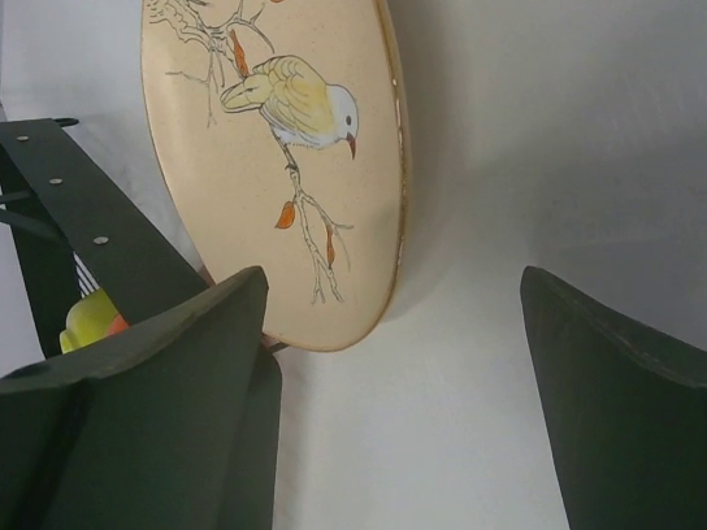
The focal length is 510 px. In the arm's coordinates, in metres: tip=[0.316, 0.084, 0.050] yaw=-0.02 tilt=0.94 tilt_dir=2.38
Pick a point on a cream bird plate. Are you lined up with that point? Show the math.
Cream bird plate: at (270, 63)
Where the gripper would land if lowered vertically: (468, 252)
Gap right in the image: about -0.100 m
Gap up in the image: about 0.063 m
Image right, in the arm's axes = (cos(yaw), sin(yaw)) = (cos(-0.02), sin(-0.02)) = (1.000, -0.020)
Image up, in the arm's axes = (-sin(yaw), cos(yaw)) = (0.020, 1.000)
Move = gap right * image right + gap up * image up = -0.100 * (1.000, -0.020) + 0.063 * (0.020, 1.000) = (-0.099, 0.065) m
New position = tip + move = (0.316, 0.084) + (-0.099, 0.065) = (0.217, 0.149) m
Distance to move = sqrt((-0.099)^2 + 0.065^2) = 0.118 m
Lined up (within 0.02 m)? 0.118 >= 0.02, so no
